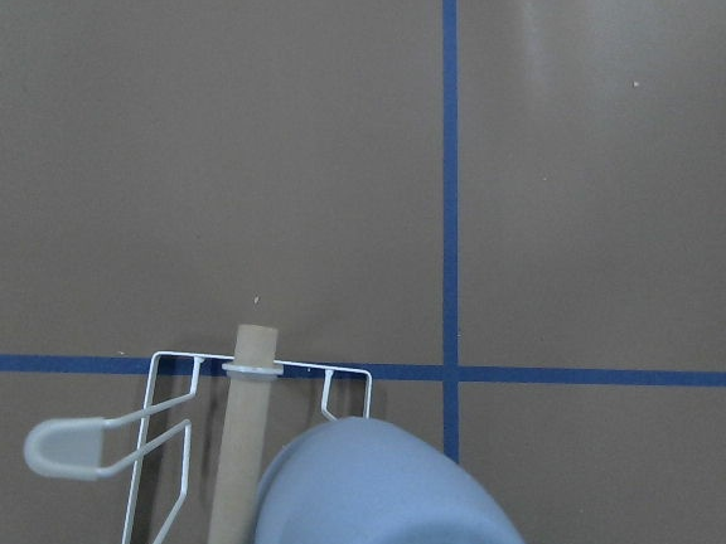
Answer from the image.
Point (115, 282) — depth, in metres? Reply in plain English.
Relative to the camera, point (115, 282) sits at a depth of 0.360 metres.
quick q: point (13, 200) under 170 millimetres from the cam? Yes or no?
No.
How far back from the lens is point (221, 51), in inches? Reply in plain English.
The z-distance from the camera to point (221, 51) is 15.3 inches.
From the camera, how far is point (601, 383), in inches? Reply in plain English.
Relative to the camera, point (601, 383) sits at a depth of 15.3 inches.
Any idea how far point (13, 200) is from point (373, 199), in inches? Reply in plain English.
distance from point (13, 200) to point (373, 199) is roughly 8.8 inches
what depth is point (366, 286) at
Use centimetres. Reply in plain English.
The distance from the camera to point (366, 286) is 37.9 centimetres.
